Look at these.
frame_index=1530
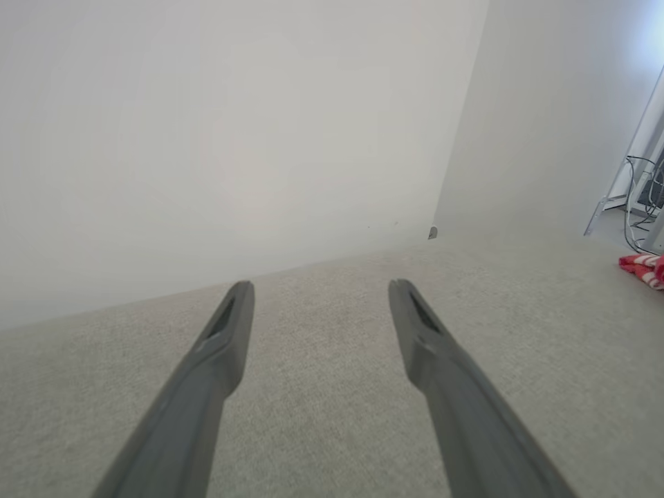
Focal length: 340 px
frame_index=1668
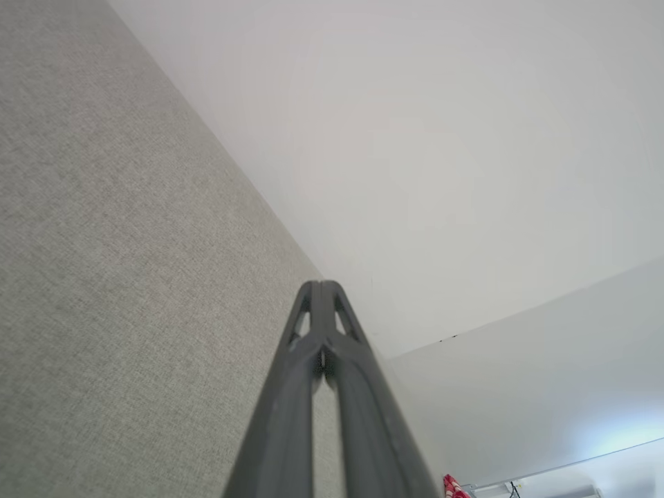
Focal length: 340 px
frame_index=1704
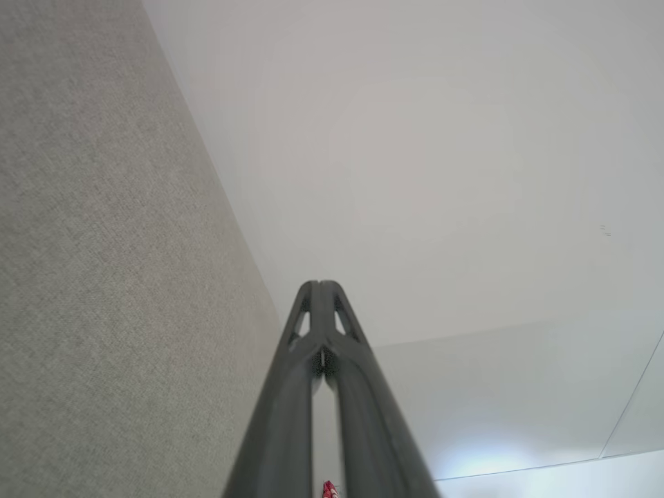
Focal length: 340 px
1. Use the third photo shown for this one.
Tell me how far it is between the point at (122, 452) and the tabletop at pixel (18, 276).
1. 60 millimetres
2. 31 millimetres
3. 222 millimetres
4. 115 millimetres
4
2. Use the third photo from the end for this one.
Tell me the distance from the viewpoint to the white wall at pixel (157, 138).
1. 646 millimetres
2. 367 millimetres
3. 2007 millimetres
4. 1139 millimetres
2
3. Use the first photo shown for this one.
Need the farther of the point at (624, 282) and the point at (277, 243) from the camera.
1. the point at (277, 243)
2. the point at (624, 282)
1
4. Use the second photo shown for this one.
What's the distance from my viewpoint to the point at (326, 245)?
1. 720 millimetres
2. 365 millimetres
1
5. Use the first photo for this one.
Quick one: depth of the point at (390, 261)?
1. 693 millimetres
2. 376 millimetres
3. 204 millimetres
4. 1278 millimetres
2
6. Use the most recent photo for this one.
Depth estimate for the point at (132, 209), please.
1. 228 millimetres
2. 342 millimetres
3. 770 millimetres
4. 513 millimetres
1
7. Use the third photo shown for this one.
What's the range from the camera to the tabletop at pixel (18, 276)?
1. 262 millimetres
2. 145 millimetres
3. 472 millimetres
2
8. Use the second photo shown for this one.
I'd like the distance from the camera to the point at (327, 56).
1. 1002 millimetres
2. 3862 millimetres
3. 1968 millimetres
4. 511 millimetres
4
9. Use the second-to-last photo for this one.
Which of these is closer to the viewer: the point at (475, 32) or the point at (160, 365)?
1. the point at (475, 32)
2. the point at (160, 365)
2
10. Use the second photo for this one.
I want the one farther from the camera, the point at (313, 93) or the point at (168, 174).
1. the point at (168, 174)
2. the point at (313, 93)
2
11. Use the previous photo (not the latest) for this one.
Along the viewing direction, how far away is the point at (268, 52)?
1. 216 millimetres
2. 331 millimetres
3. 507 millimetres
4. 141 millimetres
3
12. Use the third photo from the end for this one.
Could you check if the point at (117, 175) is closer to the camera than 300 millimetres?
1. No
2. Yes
1
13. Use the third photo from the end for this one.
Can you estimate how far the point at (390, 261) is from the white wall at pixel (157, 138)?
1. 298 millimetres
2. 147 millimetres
1
